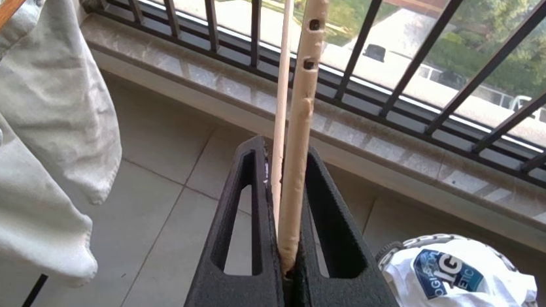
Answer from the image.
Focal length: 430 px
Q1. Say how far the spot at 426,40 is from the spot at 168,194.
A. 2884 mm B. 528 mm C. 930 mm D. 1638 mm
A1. C

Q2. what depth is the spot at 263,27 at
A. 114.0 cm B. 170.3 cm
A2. A

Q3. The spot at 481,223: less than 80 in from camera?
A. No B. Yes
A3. B

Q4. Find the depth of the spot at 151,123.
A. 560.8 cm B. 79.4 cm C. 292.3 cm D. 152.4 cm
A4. D

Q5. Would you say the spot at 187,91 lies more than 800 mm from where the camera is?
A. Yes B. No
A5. A

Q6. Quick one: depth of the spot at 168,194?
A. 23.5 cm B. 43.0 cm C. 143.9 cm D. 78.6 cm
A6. C

